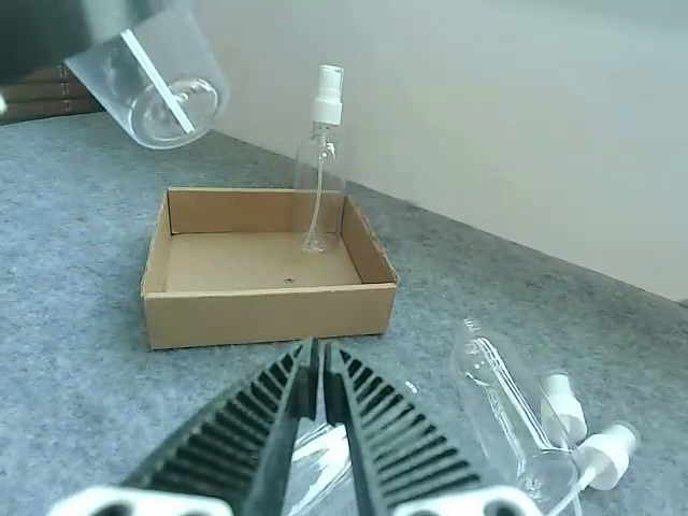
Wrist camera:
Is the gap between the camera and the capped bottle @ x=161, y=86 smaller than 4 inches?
no
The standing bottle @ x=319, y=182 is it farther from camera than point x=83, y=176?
no
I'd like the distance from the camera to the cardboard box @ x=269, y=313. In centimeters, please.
29.4 centimeters
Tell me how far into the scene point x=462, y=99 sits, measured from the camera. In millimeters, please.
444 millimeters
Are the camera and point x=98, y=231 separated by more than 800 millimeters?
no
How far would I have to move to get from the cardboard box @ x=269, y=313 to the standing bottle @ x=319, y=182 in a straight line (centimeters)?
12.6 centimeters
